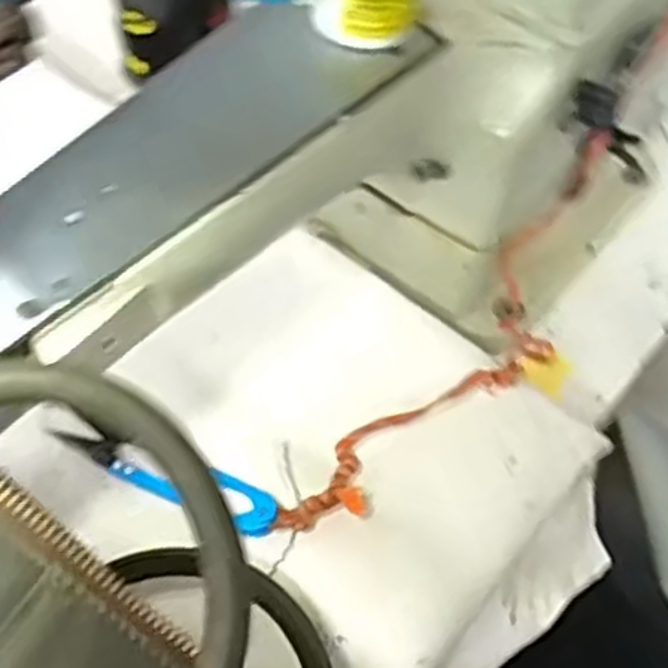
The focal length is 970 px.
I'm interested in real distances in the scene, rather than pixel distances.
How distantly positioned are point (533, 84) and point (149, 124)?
0.140m

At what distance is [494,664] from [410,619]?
0.065 m

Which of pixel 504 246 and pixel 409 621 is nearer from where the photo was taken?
pixel 409 621

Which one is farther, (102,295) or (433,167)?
(433,167)

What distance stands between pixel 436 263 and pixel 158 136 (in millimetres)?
190

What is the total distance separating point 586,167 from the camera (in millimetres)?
469

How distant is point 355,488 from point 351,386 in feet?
0.186

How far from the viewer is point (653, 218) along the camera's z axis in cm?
51.3

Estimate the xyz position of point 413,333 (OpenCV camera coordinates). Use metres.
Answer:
(0.036, 0.000, 0.439)

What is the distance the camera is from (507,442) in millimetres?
402

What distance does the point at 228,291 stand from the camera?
0.430m

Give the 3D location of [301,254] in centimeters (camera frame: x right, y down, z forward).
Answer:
(-1.5, -3.7, 45.2)

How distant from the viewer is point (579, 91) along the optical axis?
0.359 meters

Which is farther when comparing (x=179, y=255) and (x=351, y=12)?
(x=351, y=12)

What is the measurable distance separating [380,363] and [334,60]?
0.144m

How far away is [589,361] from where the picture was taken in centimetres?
46.4

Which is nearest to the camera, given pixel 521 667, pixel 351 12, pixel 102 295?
pixel 102 295

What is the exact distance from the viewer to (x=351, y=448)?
39.3 cm

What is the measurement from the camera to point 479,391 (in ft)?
1.354

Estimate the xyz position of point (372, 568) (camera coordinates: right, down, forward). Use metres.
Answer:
(0.015, 0.091, 0.371)

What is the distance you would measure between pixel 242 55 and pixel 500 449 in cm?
18.7

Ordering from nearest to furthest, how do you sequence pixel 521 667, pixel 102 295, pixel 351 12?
pixel 102 295 < pixel 351 12 < pixel 521 667

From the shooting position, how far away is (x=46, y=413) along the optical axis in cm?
40.0
